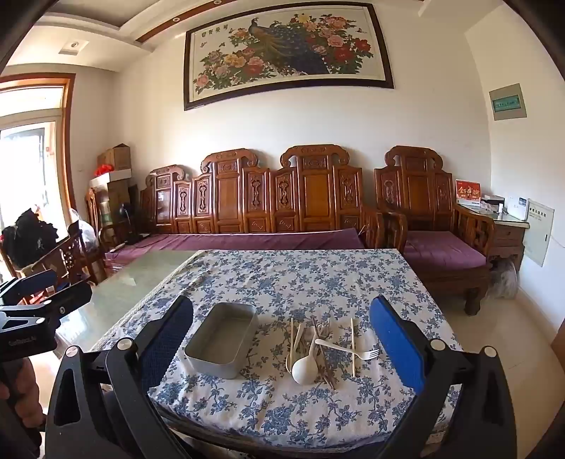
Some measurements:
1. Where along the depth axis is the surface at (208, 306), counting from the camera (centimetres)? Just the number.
63.4
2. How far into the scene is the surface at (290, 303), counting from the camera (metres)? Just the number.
0.636
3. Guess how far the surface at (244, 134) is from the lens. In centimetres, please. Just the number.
162.7
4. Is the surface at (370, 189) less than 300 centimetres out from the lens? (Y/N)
Y
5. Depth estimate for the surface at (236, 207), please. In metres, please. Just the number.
1.717
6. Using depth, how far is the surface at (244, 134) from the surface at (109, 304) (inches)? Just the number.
60.6
